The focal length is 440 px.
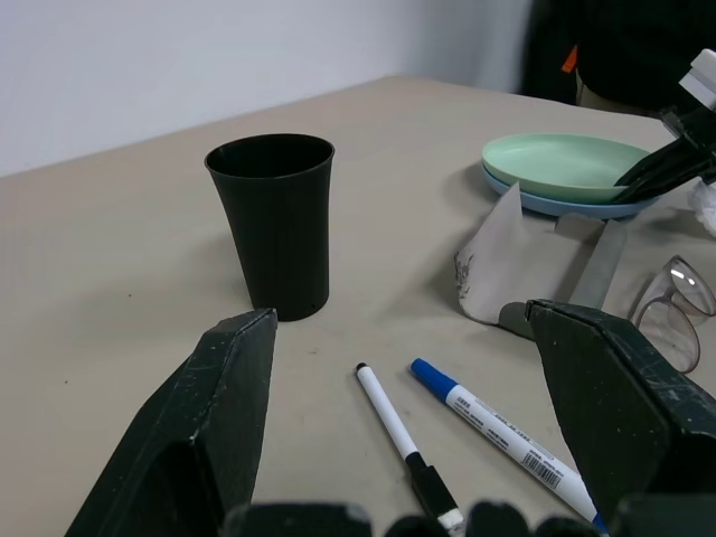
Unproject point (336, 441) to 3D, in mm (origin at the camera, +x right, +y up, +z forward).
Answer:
(-12, -90, 232)

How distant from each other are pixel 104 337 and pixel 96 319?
0.02m

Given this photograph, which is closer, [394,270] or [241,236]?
[241,236]

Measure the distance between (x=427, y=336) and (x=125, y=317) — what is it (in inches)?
8.41

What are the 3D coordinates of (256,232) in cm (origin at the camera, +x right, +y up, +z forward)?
(-6.1, 2.3, 26.3)

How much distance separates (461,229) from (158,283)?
0.864ft

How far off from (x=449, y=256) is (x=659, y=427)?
31.3cm

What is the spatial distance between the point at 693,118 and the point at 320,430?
1.207 feet

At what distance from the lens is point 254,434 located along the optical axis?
8.1 centimetres

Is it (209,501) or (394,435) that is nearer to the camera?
(209,501)

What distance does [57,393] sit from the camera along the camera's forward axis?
25.9 centimetres

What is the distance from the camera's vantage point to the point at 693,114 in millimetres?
344

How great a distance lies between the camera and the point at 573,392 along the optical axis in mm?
84

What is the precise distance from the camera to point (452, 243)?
38.8 centimetres

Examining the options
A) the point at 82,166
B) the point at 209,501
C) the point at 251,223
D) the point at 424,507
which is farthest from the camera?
the point at 82,166

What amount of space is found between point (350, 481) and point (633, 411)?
6.92 inches

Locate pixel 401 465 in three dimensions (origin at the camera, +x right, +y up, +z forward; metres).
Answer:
(0.021, -0.098, 0.220)

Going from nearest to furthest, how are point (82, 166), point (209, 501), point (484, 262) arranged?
point (209, 501), point (484, 262), point (82, 166)

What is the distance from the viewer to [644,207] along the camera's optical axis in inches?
15.84

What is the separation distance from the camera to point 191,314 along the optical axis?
314 mm

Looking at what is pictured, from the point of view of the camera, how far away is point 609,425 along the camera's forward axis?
0.237 feet

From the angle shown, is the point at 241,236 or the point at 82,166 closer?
the point at 241,236

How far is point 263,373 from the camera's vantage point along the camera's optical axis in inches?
3.58
